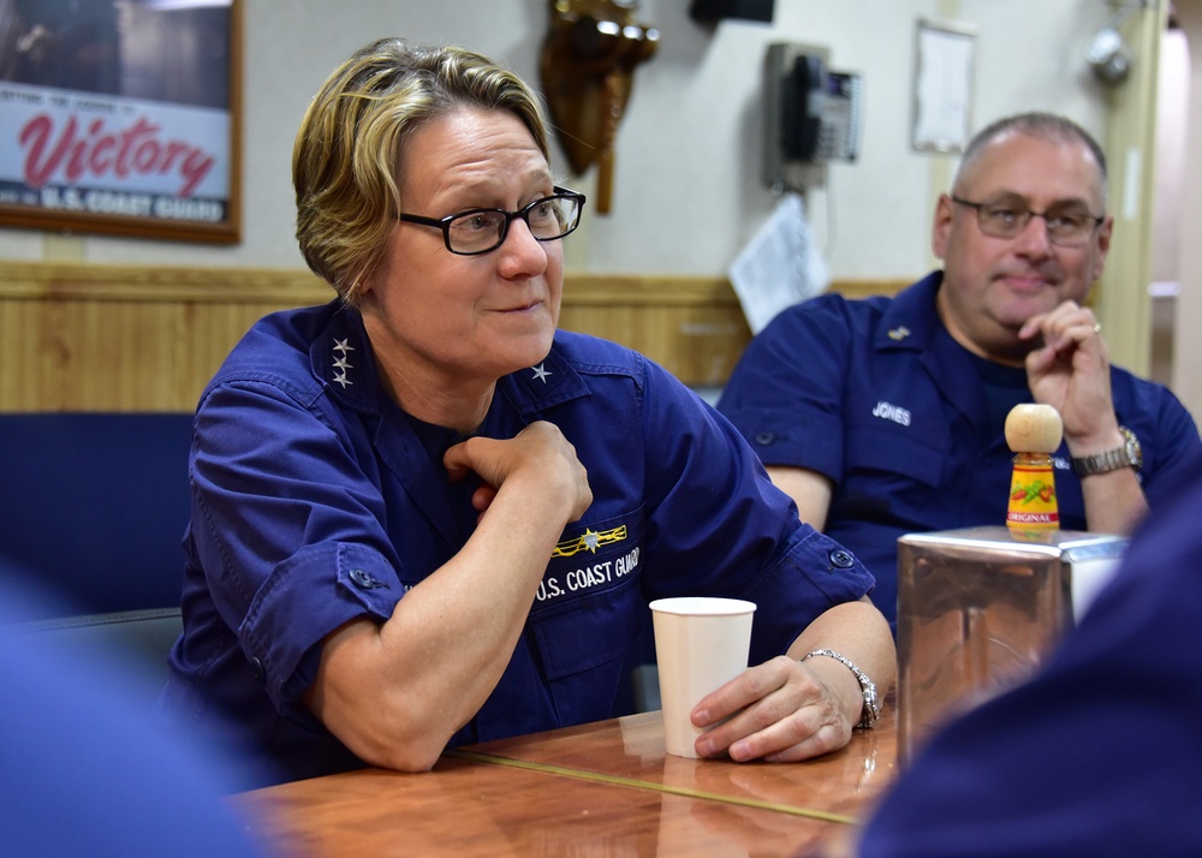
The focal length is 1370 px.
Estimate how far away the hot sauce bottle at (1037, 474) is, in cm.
105.7
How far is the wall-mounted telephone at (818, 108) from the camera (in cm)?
356.8
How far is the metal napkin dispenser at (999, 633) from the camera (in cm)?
89.7
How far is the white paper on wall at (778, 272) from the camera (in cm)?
358.8
